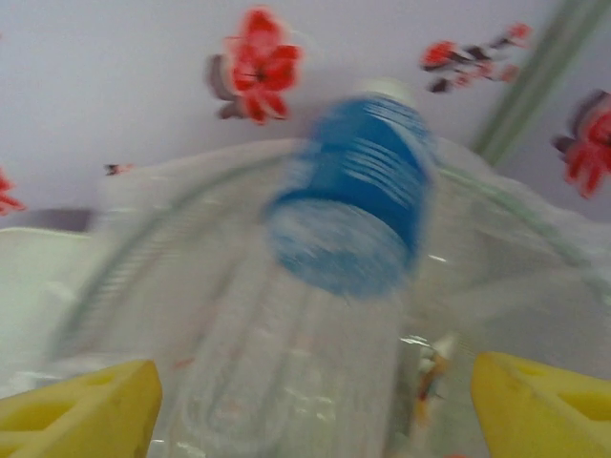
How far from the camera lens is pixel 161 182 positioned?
185 millimetres

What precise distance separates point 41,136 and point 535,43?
1.612 feet

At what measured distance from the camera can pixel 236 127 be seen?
0.391m

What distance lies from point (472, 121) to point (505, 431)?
1.416ft

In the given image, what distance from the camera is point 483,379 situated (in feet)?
0.286

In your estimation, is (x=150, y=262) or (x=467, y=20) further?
(x=467, y=20)

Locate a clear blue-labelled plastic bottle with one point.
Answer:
[353, 200]

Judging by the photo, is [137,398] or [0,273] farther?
[0,273]

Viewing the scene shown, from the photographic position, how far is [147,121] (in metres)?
0.367

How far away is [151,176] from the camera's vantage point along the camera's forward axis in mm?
185

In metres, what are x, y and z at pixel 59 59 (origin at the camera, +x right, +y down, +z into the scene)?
(-0.204, -0.140, 0.302)

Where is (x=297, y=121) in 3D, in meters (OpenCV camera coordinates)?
(-0.012, -0.116, 0.398)

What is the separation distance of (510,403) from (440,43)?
0.352m

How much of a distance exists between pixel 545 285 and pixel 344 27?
25.5cm

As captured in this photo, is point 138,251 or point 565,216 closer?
point 138,251

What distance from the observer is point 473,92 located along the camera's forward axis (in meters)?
0.403

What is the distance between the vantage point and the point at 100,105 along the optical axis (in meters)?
0.343

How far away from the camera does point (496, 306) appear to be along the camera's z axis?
0.829ft
